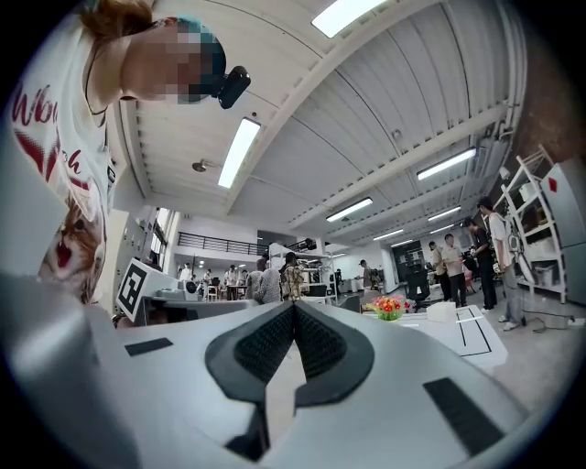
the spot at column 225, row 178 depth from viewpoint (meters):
1.87
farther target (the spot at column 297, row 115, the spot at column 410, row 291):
spot at column 410, row 291
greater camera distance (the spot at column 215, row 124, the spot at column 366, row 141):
spot at column 366, row 141
